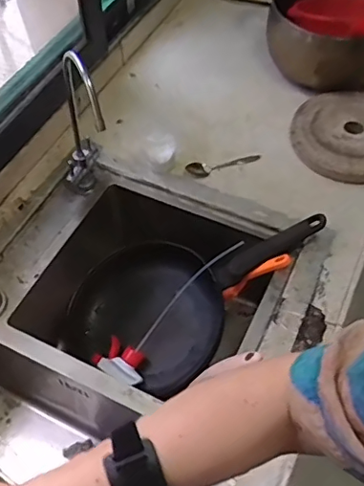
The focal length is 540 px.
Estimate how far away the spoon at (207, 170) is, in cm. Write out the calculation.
Edges: (184, 169), (259, 160)
Real size parallel to the image plane ≈ 13.0 cm
Size in pixels = √((259 - 184)² + (169 - 160)²) = 76 px
Distance from the camera = focal length · real size / size in pixels = 540 · 13.0 / 76 = 92.4 cm
